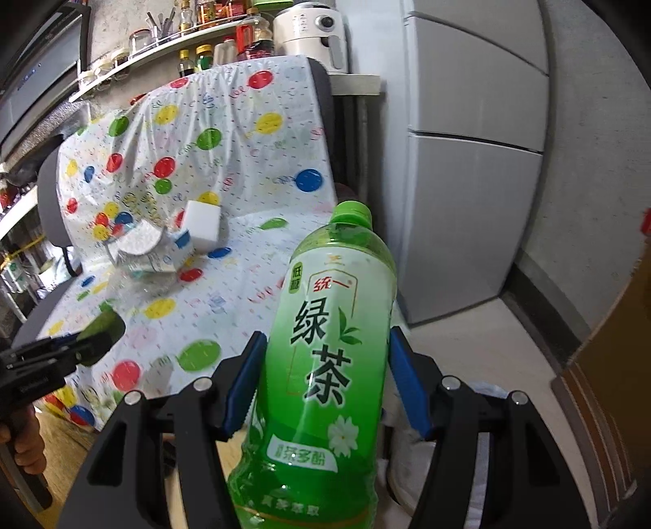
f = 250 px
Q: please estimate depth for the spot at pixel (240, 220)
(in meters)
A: 0.473
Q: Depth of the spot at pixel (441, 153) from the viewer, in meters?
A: 0.440
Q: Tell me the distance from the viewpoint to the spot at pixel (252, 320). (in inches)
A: 10.6
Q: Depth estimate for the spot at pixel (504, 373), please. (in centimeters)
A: 60.5
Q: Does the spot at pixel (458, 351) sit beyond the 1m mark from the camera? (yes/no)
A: no
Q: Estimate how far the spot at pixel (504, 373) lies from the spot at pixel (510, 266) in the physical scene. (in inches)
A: 15.4
